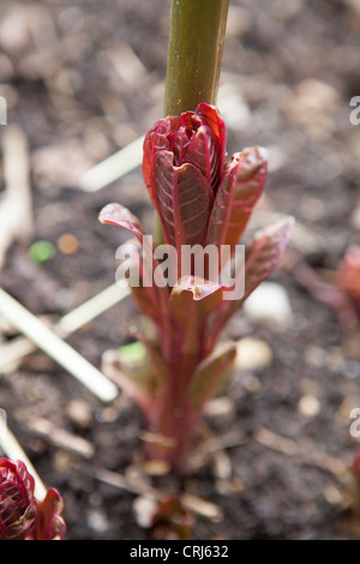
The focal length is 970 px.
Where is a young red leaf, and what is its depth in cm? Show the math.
Location: (141, 267)
Opposite edges: (117, 204), (165, 337)
Size in the image = sqrt((165 - 117)**2 + (337 - 204)**2) = 141 px
Real size ~ 3.7 cm
Distance from the camera = focal length * real size / size in the image = 970 * 3.7 / 141 = 25.5 cm
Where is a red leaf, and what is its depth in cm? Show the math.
Location: (256, 269)
Opposite edges: (207, 349), (288, 217)
Size in the image = sqrt((288 - 207)**2 + (349 - 217)**2) = 155 px
Real size ~ 4.1 cm
Distance from the camera = focal length * real size / size in the image = 970 * 4.1 / 155 = 25.7 cm
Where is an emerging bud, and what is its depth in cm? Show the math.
Location: (201, 179)
Opposite edges: (177, 117), (225, 243)
Size in the image = sqrt((225 - 177)**2 + (243 - 117)**2) = 135 px
Real size ~ 3.2 cm
Distance from the camera = focal length * real size / size in the image = 970 * 3.2 / 135 = 23.0 cm
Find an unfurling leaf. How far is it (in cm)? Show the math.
Location: (238, 196)
Opposite edges: (217, 245), (257, 147)
Size in the image = sqrt((257 - 217)**2 + (245 - 147)**2) = 106 px
Real size ~ 2.7 cm
Distance from the camera = focal length * real size / size in the image = 970 * 2.7 / 106 = 24.7 cm
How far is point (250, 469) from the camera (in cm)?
30.3
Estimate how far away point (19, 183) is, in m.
0.362
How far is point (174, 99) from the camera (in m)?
0.234
